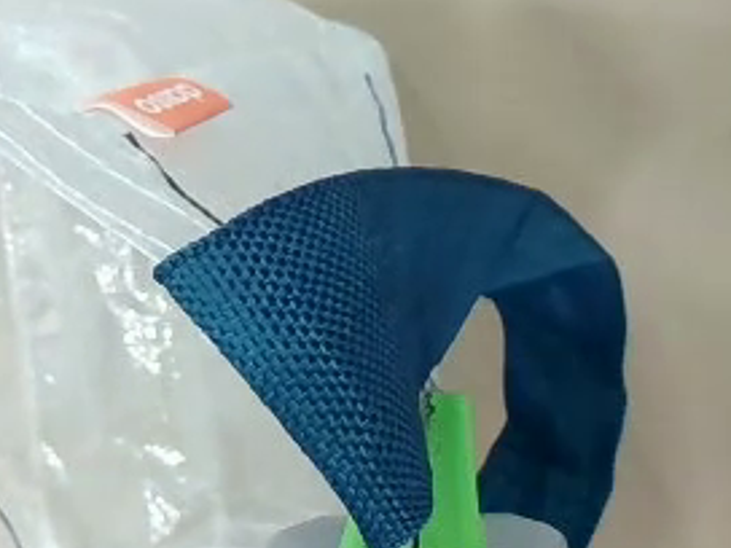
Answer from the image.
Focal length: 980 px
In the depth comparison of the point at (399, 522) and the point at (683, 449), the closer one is the point at (399, 522).
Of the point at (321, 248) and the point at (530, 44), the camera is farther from the point at (530, 44).
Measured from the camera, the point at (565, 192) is 39.0cm away.
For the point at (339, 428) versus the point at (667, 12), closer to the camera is the point at (339, 428).
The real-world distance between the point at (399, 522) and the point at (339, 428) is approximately 1.4cm.
